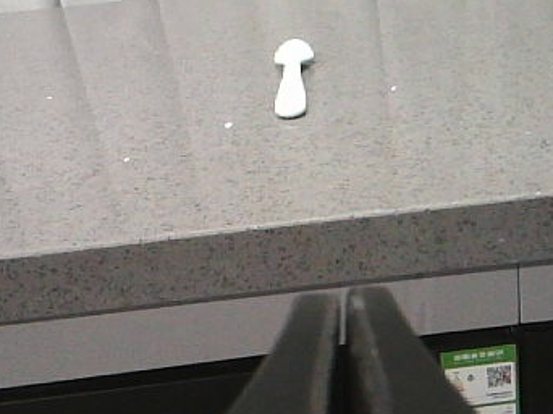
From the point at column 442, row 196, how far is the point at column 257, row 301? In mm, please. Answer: 115
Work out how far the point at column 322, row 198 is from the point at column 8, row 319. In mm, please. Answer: 178
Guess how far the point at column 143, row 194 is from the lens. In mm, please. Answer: 469
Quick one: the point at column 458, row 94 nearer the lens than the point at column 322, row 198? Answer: No.
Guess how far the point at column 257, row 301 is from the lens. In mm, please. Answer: 444
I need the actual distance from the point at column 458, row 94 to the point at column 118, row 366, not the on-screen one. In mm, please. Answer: 284
